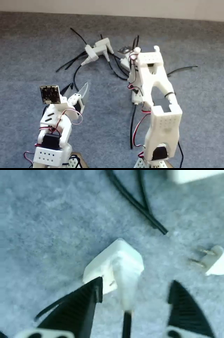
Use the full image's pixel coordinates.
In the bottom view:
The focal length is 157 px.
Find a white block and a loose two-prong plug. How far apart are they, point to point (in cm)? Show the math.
White block: pixel (105, 264), depth ≈ 12.1 cm
Loose two-prong plug: pixel (210, 258), depth ≈ 12.3 cm
Offset across the image ≈ 8.2 cm
Depth offset = 12.3 - 12.1 = 0.2 cm
Distance = sqrt(offset across the image^2 + depth offset^2) = sqrt(8.2^2 + 0.2^2) = 8.2 cm
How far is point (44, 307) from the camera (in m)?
0.190
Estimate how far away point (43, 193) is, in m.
0.112
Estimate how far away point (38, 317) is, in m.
0.203
